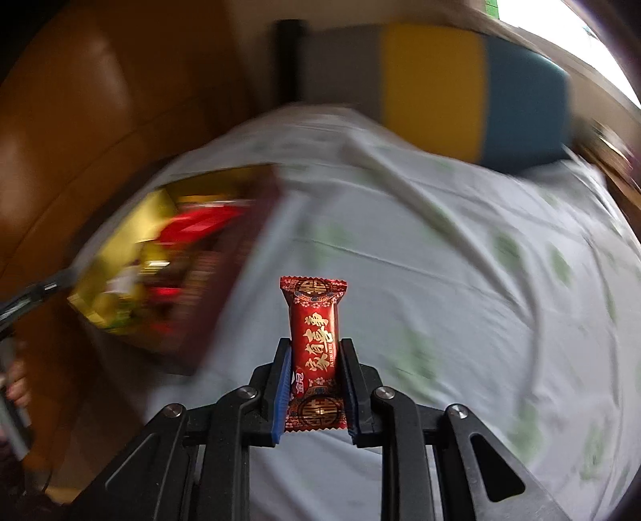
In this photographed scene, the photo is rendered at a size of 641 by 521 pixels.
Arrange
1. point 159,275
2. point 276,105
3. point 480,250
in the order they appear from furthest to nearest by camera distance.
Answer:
1. point 276,105
2. point 480,250
3. point 159,275

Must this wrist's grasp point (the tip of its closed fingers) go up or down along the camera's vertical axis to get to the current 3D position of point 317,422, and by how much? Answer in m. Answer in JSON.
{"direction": "down", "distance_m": 0.027}

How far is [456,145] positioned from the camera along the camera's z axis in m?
0.69

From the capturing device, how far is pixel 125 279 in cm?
22.9

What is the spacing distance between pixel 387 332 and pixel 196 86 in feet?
4.49

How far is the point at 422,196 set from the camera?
28.3cm

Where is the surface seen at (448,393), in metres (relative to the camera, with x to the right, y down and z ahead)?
(0.102, 0.087, 0.154)

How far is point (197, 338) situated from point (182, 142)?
3.805 ft

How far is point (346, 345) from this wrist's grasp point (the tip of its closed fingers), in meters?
0.02

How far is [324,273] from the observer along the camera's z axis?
9.44 inches

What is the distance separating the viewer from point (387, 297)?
0.21 meters

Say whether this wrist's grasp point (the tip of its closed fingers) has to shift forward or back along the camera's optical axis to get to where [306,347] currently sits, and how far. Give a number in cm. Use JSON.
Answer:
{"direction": "back", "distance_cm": 2.0}

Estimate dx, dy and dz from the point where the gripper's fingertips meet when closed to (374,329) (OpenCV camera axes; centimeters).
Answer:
(4.8, 0.4, 6.9)

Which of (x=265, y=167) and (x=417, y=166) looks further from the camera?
(x=417, y=166)

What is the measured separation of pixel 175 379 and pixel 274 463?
0.397 ft

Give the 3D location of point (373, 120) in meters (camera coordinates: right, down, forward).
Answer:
(0.221, -0.617, 0.787)

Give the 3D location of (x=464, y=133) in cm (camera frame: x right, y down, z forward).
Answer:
(53.1, -52.2, 64.1)

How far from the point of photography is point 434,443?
0.205ft

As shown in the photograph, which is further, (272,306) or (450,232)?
(450,232)

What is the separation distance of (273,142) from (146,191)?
0.36 meters

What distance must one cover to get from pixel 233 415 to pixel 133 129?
1.17 meters

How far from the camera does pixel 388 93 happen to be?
0.69 meters

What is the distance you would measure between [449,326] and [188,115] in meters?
1.32

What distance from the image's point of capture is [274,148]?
458 mm

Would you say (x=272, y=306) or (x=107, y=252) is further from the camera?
(x=107, y=252)

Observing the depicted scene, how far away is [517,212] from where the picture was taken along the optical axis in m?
0.26

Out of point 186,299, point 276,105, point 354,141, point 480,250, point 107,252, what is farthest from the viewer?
point 276,105
